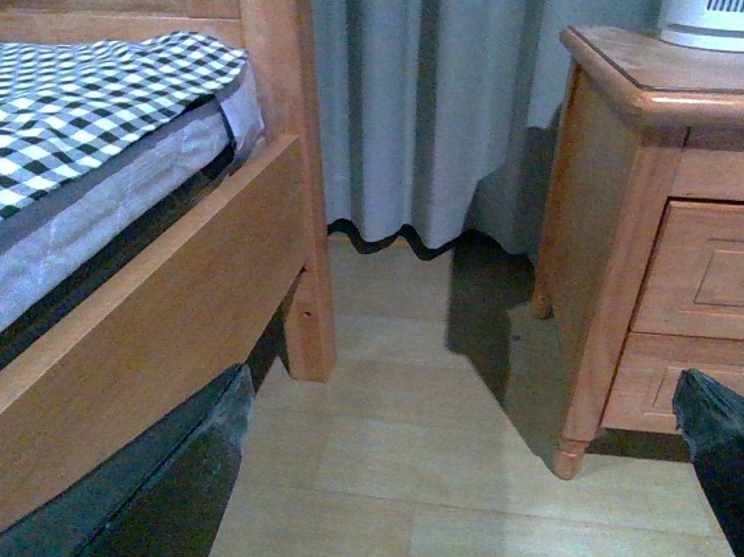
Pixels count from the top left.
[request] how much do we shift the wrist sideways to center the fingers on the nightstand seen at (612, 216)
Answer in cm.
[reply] 17.7 right
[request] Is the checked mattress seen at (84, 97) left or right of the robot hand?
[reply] left
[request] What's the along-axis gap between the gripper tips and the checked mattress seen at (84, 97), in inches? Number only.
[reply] 12.1
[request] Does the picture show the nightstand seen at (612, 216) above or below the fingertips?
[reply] Above
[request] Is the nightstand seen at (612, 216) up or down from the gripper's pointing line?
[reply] down
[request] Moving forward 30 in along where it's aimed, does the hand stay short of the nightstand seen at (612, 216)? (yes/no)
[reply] No
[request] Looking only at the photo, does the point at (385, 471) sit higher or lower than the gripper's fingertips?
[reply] Lower
